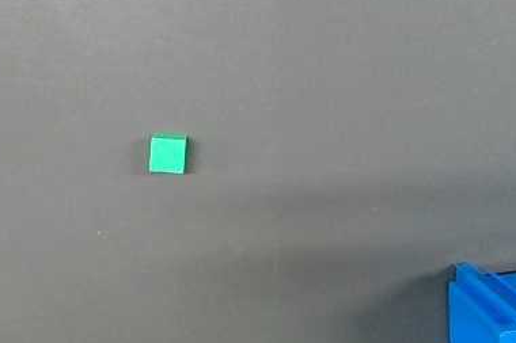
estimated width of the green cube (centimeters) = 3
